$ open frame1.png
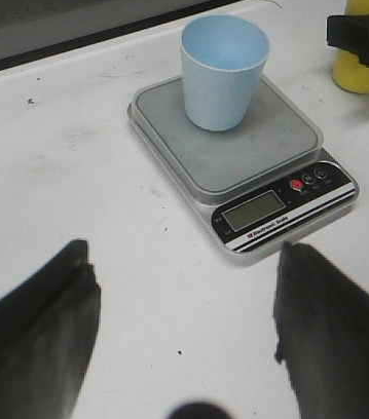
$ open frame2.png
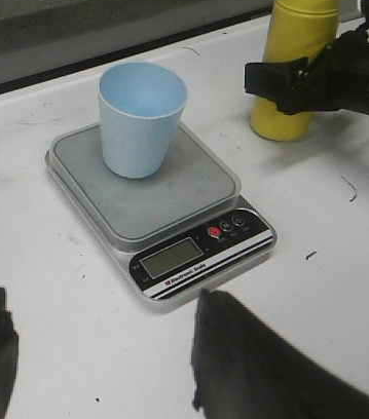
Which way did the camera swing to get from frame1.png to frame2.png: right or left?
Right.
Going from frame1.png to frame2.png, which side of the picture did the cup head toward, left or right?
Left.
